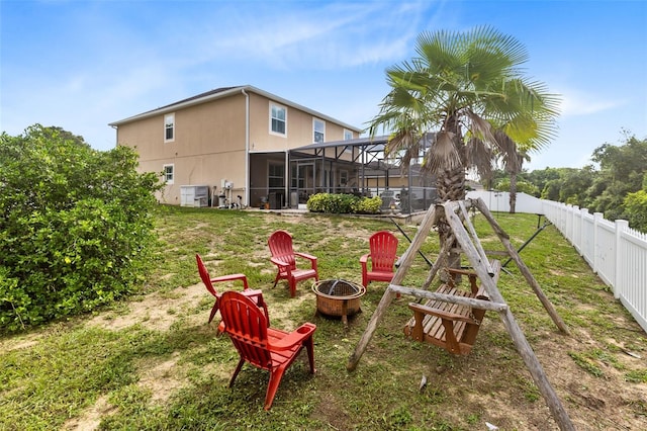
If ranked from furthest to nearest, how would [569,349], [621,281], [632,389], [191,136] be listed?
[191,136] → [621,281] → [569,349] → [632,389]

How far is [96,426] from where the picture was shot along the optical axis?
210cm

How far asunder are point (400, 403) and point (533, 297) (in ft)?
11.8

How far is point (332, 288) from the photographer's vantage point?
12.7ft

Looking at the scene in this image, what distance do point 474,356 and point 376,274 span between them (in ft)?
5.93

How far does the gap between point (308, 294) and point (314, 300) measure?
255 millimetres

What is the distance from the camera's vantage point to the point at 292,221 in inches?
464

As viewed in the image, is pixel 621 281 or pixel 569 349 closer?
pixel 569 349

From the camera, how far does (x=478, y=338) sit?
135 inches

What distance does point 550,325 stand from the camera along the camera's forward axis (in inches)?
147

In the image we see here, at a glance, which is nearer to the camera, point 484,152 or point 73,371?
point 73,371

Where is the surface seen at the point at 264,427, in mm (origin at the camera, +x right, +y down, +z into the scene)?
(-418, 1497, 2064)

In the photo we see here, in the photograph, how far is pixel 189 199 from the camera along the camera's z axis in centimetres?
1672

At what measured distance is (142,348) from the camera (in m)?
3.13

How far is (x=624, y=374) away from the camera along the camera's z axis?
278 cm

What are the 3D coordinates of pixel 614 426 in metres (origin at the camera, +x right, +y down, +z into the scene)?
(2.14, 1.55, 2.15)

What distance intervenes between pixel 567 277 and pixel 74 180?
348 inches

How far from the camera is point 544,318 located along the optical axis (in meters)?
3.94

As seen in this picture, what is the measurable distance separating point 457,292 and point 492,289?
111 centimetres

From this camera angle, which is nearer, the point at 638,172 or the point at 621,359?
the point at 621,359

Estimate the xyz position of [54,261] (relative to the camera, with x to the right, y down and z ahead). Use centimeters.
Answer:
(-352, 60, 381)

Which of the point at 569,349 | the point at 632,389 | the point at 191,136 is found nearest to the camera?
the point at 632,389

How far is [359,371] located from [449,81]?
4.28 m
